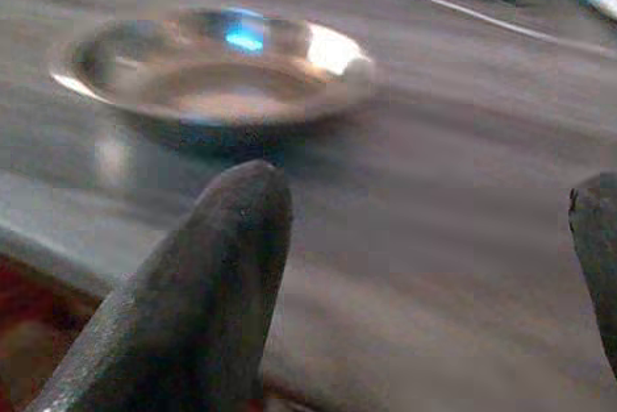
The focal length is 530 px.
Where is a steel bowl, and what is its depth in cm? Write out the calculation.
Position in the image: (203, 75)
Edge pixels: (54, 77), (374, 77)
Size in pixels = 374 − 54 = 320 px
Real size ≈ 13.7 cm
Distance = focal length × real size / size in pixels = 530 × 13.7 / 320 = 22.7 cm
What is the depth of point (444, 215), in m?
0.178
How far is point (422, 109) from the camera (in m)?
0.243
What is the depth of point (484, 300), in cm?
14.5
